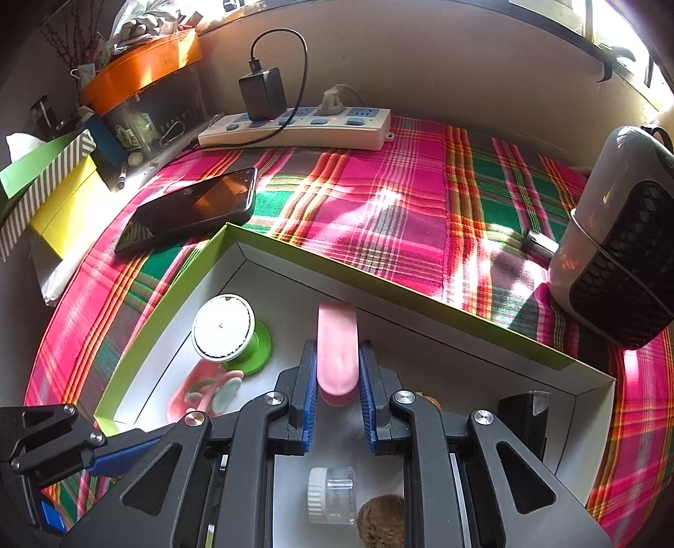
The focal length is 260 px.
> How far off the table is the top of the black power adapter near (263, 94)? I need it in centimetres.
9
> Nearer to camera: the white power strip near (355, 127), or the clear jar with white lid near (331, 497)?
clear jar with white lid
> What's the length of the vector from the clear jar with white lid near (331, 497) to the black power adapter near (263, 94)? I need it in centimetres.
35
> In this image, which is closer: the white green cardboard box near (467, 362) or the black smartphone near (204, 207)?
white green cardboard box
